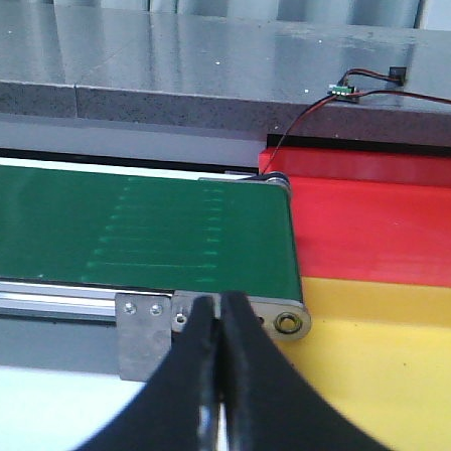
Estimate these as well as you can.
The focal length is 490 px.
Q: how far left-right is the red tray @ (401, 219) relative to the hand
Give it in centimeters.
A: 18.5 centimetres right, roughly.
Q: how far left-right is the yellow tray @ (419, 359) relative to the hand
Give it in centimeters.
A: 13.5 centimetres right, roughly.
Q: If the gripper moves 93 centimetres in the direction it points, is it still short of the red tray @ (401, 219), or not?
A: no
Q: From the tips of the fingers, how far forward along the approach axis is the yellow tray @ (419, 359) in centimeters?
A: 18.4 centimetres in the pointing direction.
Q: Which vertical way does the arm shift, in its camera's picture, to aim straight at the yellow tray @ (419, 359)?
A: Down from the camera's view.
